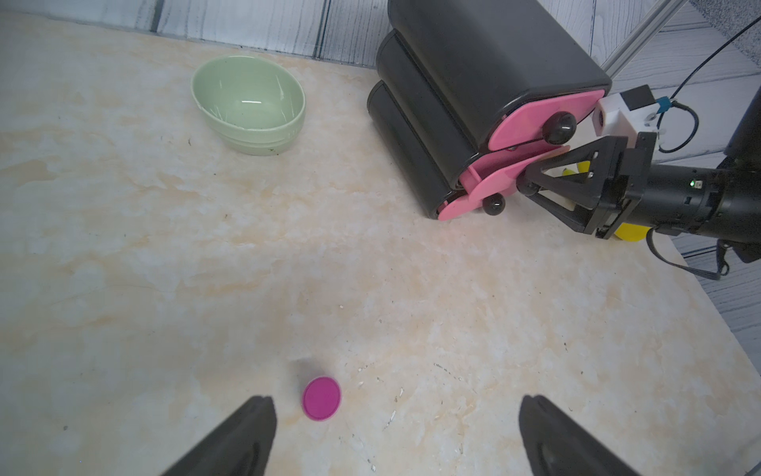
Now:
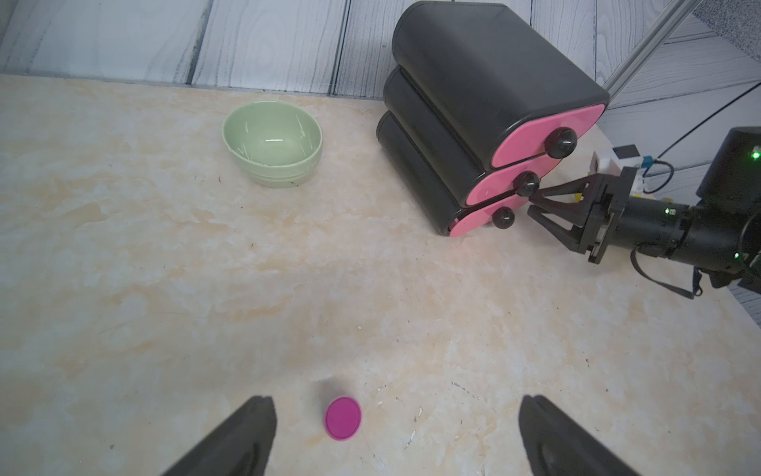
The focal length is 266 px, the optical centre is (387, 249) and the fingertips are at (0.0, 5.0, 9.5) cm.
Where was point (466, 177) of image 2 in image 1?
[459, 157]
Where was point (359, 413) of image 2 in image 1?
[338, 393]
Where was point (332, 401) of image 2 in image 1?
[310, 381]
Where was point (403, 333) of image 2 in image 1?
[386, 314]
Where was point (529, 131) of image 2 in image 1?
[528, 113]
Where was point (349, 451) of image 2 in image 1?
[327, 431]
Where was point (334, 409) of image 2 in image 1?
[313, 389]
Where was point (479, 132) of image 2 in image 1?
[475, 108]
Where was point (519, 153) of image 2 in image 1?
[516, 137]
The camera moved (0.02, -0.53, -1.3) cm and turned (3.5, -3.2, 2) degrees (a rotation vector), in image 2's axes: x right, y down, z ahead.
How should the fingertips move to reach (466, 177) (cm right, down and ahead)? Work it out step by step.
Same point in image 1: (459, 157)
Lens distortion: small
Corrected for the turn = (459, 157) rotated by (-3.5, 3.2, -2) degrees = (471, 171)
Shift in y = 171 - 177 = -6 px, too small to triangulate
Depth by eye ~ 29.2 cm
Right of the camera ~ 8.6 cm
Down from the camera ~ -7.4 cm
Offset = (right, down, depth) - fingertips = (8.6, -7.4, 29.2) - (0.0, 5.0, 9.5) = (8.6, -12.4, 19.7) cm
If I closed now, would that point be between the fingertips? no
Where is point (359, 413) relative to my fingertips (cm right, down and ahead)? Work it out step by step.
Same point in image 1: (338, 393)
Lens distortion: small
Corrected for the turn = (338, 393) rotated by (-3.5, 3.2, -2) degrees = (357, 415)
Shift in x = 357 - 359 = -2 px, too small to triangulate
Depth by eye ~ 23.1 cm
Right of the camera ~ -2.5 cm
Down from the camera ~ 13.3 cm
Offset = (right, down, depth) - fingertips = (-2.5, 13.3, 23.1) - (0.0, 5.0, 9.5) = (-2.5, 8.3, 13.6) cm
If I closed now, would that point be between the fingertips? no
